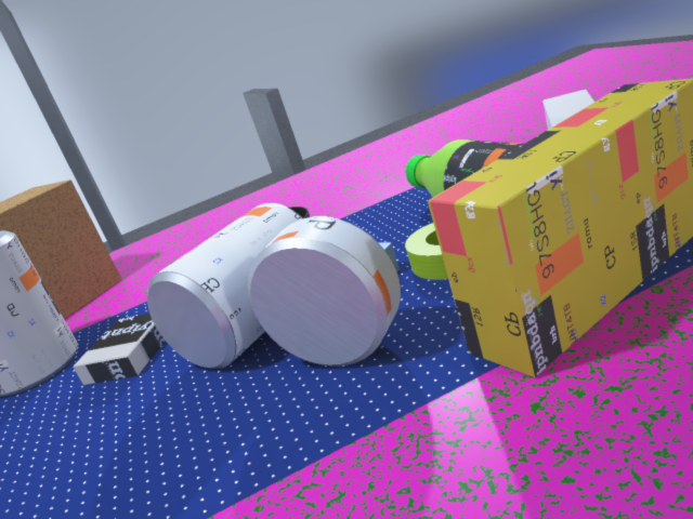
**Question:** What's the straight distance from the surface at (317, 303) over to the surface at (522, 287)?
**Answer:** about 11.2 centimeters

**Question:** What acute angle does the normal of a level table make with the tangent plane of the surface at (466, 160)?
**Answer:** about 54 degrees

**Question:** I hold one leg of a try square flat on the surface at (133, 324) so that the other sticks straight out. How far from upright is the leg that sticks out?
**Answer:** about 0 degrees

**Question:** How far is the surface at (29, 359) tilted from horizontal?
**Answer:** about 90 degrees

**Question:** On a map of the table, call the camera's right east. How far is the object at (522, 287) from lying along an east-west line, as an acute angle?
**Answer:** about 37 degrees

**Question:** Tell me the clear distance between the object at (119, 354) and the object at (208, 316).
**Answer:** about 3.1 centimeters

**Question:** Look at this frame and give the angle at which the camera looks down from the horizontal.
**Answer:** about 22 degrees

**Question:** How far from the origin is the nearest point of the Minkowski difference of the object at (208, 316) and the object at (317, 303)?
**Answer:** about 1.0 centimeters

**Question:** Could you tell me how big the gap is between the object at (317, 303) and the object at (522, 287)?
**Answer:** about 3.5 centimeters

